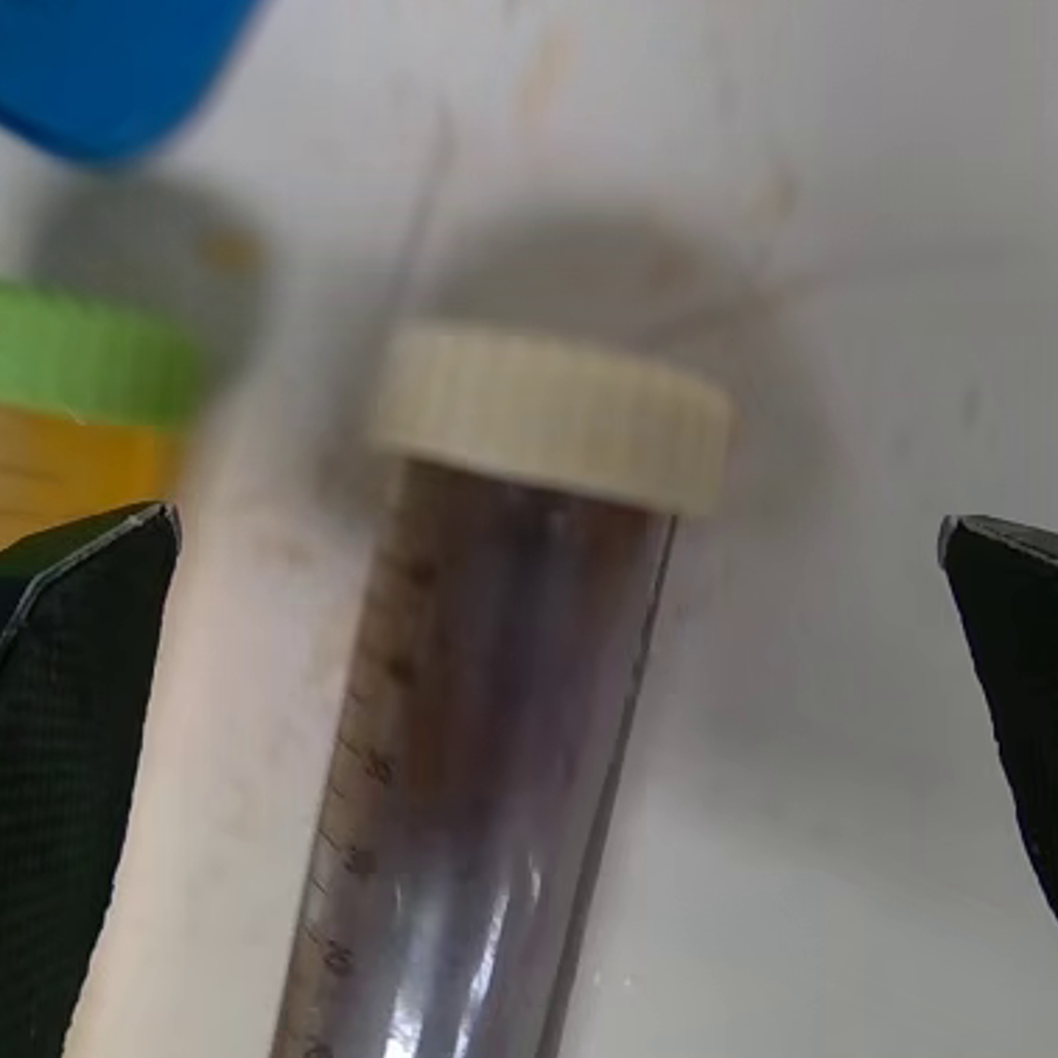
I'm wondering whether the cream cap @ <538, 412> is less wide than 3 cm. yes
